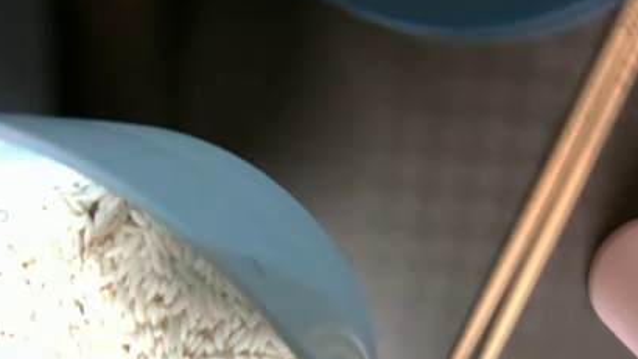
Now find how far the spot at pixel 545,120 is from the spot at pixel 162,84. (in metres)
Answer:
0.159 metres.
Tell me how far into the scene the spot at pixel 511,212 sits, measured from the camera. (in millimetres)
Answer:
219 millimetres.
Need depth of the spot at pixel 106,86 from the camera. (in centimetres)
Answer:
20.3 centimetres.
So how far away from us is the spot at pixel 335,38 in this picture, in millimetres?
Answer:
205 millimetres.
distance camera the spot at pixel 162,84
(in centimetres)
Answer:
20.4 centimetres.
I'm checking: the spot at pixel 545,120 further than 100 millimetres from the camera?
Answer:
Yes.
